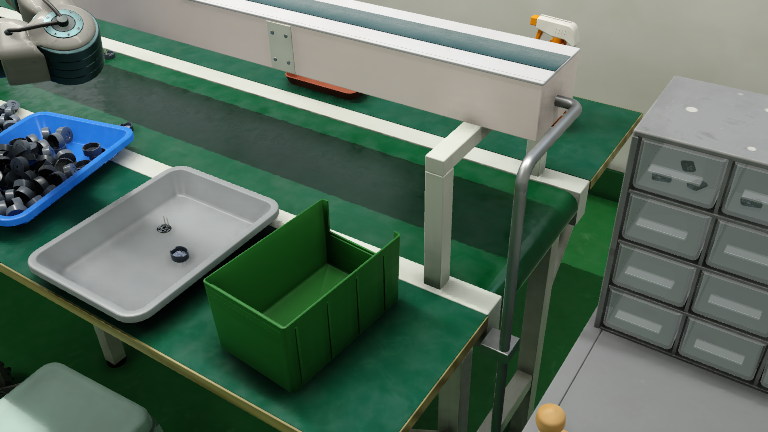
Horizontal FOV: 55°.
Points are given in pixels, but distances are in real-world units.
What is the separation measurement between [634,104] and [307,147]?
4.379 feet

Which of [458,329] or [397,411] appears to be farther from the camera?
[458,329]

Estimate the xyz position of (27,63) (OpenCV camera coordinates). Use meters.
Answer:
(-0.506, -0.216, 1.041)

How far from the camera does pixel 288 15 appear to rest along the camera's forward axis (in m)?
1.177

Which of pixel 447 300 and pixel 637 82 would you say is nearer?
pixel 447 300

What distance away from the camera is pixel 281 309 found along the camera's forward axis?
1.084 meters

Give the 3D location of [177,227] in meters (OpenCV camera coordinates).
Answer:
(-0.353, 0.020, 1.254)

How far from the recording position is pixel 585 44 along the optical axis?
2359 mm

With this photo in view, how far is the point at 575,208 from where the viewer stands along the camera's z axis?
132.4 cm

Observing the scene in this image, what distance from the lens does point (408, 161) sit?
1.423 meters

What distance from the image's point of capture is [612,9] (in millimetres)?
2253

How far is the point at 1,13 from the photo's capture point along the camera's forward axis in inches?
83.52

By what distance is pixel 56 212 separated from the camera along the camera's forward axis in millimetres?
1306

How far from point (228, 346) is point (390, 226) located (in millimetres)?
370

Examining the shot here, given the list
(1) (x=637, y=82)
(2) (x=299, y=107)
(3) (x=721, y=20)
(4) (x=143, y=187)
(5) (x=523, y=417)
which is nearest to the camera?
(4) (x=143, y=187)

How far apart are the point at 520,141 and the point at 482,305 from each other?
49.1 centimetres

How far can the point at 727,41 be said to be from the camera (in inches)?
83.28

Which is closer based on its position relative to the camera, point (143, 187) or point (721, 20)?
point (143, 187)

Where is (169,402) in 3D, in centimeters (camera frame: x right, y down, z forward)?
(-55.7, 48.4, 190.5)

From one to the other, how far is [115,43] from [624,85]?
1.540 meters

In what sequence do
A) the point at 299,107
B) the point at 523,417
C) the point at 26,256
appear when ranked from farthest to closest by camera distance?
the point at 523,417 > the point at 299,107 > the point at 26,256

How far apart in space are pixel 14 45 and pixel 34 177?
374 mm

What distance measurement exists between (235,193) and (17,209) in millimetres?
369
